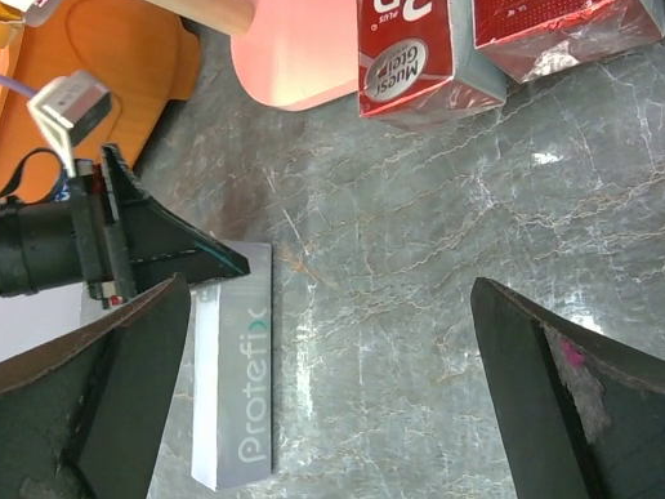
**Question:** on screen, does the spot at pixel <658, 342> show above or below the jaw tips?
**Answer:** below

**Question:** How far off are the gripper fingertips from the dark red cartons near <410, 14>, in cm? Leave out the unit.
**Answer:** 13.6

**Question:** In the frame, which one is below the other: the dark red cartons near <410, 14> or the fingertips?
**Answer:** the fingertips

